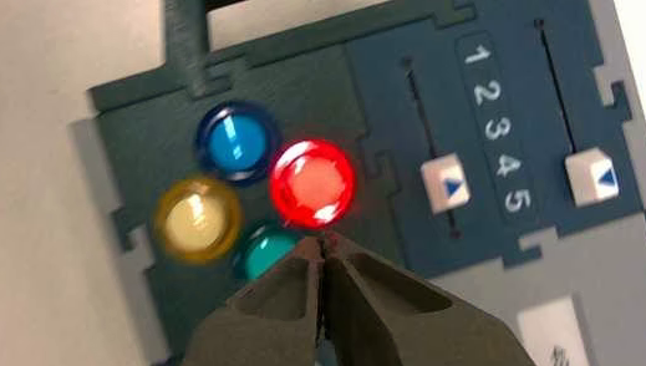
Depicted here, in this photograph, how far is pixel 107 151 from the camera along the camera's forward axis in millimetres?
201

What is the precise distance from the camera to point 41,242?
285 mm

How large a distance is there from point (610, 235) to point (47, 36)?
29.2 cm

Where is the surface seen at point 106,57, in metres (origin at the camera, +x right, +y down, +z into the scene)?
(-0.119, -0.069, 0.282)

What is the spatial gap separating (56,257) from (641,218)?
28.6 cm

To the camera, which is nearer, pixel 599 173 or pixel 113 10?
pixel 599 173

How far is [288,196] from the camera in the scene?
203mm

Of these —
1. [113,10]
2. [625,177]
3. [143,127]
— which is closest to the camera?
[143,127]

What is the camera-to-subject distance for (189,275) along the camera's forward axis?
0.681 ft

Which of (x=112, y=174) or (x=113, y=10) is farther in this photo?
(x=113, y=10)

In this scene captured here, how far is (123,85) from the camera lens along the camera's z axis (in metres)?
0.199

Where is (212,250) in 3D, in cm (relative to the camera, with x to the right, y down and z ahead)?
(-4.3, 2.6, 20.4)

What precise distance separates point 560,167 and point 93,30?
9.54 inches

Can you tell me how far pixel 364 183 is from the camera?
0.212 metres

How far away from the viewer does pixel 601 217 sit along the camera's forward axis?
22.3cm

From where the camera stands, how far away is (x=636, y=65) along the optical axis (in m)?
0.313

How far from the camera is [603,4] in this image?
21.6 cm

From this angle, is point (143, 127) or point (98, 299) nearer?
point (143, 127)

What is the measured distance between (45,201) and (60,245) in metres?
0.026

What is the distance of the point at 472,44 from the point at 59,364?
0.889 feet

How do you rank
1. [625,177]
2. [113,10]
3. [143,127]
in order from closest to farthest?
[143,127] < [625,177] < [113,10]

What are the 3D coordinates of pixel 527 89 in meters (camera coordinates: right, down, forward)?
(0.082, -0.038, 0.216)

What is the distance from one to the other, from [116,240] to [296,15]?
16.2 cm
